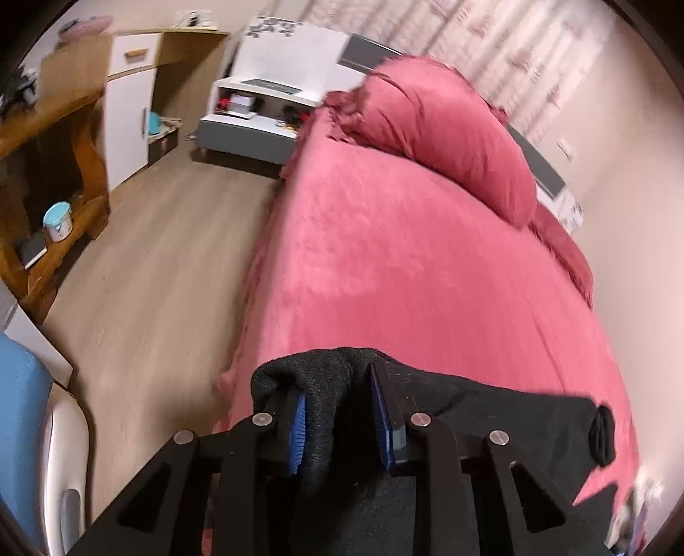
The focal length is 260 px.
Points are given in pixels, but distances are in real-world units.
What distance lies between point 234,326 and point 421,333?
58.1 cm

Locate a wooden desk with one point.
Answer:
(89, 158)

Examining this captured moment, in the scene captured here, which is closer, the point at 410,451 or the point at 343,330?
the point at 410,451

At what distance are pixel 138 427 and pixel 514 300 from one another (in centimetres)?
90.7

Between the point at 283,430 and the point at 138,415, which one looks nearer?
the point at 283,430

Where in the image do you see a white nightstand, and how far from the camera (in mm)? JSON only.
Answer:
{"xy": [252, 116], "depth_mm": 1053}

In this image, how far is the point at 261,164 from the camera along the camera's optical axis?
4.229 ft

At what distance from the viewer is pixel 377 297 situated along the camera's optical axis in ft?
1.015

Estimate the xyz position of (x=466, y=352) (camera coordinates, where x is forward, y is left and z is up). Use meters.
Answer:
(0.306, -0.166, -0.074)

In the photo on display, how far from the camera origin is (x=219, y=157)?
3.961 ft

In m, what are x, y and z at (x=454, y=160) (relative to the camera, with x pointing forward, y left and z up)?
(0.688, -0.365, 0.427)

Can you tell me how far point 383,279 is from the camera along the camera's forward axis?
1.088 ft

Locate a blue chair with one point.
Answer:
[22, 428]

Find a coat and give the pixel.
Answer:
(329,385)

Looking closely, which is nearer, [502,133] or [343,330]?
[343,330]

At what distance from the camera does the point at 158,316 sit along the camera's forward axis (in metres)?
0.631

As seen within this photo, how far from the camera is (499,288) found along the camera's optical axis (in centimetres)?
44.9

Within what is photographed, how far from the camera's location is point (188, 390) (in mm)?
557

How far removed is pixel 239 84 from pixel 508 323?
1.412 m

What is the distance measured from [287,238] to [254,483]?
0.315m

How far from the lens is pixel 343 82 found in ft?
3.498
